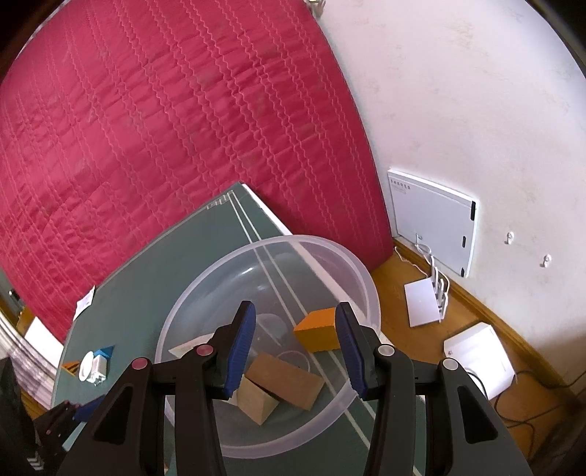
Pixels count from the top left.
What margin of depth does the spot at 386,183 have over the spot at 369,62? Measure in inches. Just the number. 13.9
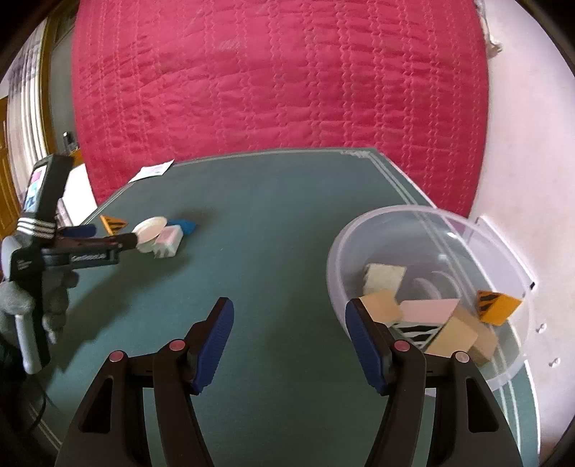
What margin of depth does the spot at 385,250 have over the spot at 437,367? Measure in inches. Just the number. 6.6
